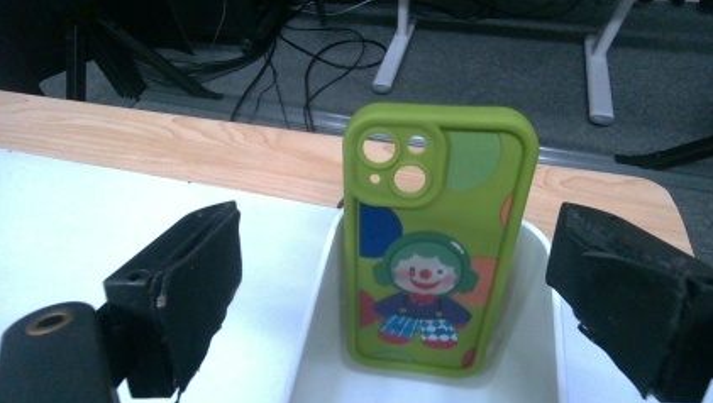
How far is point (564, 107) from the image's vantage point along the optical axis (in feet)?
4.225

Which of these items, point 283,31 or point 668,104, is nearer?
point 668,104

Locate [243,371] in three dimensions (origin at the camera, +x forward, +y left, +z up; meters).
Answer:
(0.224, 0.069, -0.104)

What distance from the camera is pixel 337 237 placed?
17.3 cm

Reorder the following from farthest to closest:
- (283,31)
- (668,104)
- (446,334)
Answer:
(283,31)
(668,104)
(446,334)

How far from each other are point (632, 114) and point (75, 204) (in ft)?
5.058

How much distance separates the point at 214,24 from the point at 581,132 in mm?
1379

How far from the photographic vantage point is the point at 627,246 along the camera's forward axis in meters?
0.071

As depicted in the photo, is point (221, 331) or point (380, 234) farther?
point (221, 331)

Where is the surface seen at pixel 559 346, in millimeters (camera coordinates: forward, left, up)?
(137, -76, -54)

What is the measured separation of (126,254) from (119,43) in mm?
1322

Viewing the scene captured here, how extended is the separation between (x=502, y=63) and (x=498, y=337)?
4.835 feet

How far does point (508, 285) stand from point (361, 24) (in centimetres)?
167.2

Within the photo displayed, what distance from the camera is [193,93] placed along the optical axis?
1379mm

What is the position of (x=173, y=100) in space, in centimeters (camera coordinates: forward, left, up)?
(141.2, 70.6, 38.9)

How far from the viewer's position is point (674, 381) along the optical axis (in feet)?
0.208

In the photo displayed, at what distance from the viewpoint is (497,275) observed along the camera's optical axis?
17.1 centimetres

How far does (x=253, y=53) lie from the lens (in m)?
1.523

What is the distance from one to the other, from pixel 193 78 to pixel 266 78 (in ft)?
0.926

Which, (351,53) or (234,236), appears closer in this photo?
(234,236)

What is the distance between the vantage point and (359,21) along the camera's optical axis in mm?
1648

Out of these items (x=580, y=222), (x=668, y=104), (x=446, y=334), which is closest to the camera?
(x=580, y=222)

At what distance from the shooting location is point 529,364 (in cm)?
16.3
